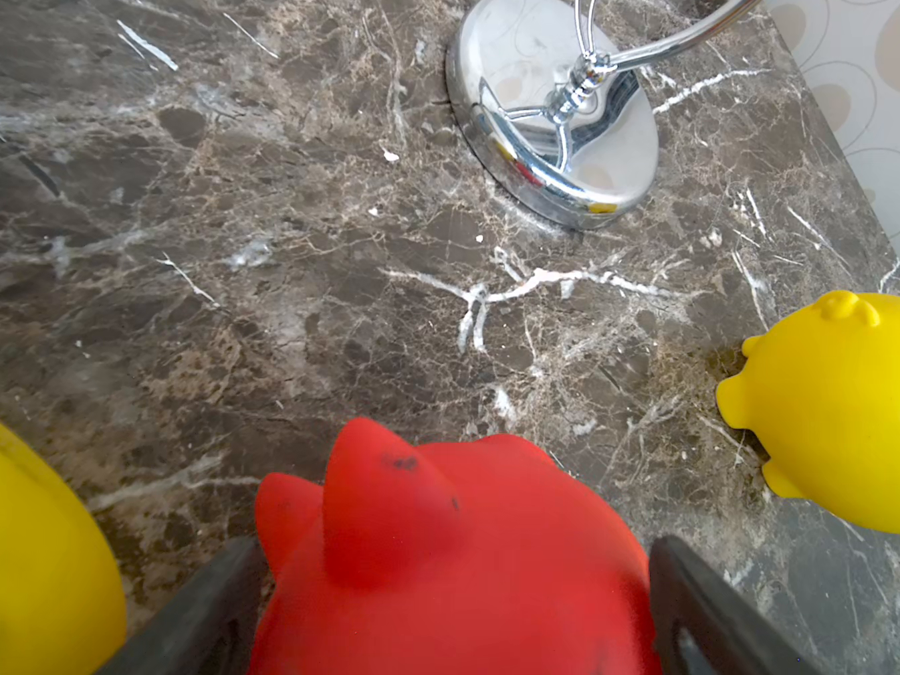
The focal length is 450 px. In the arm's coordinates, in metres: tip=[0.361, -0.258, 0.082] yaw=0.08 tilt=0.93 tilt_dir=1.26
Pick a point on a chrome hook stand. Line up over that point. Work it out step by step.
Chrome hook stand: at (551, 110)
Going straight down, the gripper lands at: (450, 562)
Error right in the picture ≈ 0.090 m
Error up in the picture ≈ 0.197 m
Picture right, in the arm's axes = (cos(yaw), sin(yaw)) = (cos(0.08), sin(0.08)) = (0.997, 0.080)
Picture up, in the arm's axes = (-sin(yaw), cos(yaw)) = (-0.080, 0.997)
Move = error right * picture right + error up * picture up = 0.090 * (0.997, 0.080) + 0.197 * (-0.080, 0.997) = (0.074, 0.204) m
Goal = tip + move = (0.361, -0.258) + (0.074, 0.204) = (0.435, -0.054) m
Distance to move = sqrt(0.074^2 + 0.204^2) = 0.217 m
Lined up already (within 0.02 m)? 0.217 >= 0.02, so no
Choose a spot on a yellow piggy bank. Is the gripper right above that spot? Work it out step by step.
Yellow piggy bank: at (890, 421)
Going straight down, the gripper lands at: (450, 562)
Error right in the picture ≈ 0.215 m
Error up in the picture ≈ 0.039 m
Picture right, in the arm's axes = (cos(yaw), sin(yaw)) = (cos(0.08), sin(0.08)) = (0.997, 0.080)
Picture up, in the arm's axes = (-sin(yaw), cos(yaw)) = (-0.080, 0.997)
Move = error right * picture right + error up * picture up = 0.215 * (0.997, 0.080) + 0.039 * (-0.080, 0.997) = (0.211, 0.056) m
Goal = tip + move = (0.361, -0.258) + (0.211, 0.056) = (0.572, -0.202) m
Distance to move = sqrt(0.211^2 + 0.056^2) = 0.218 m
Lined up (within 0.02 m)? 0.218 >= 0.02, so no
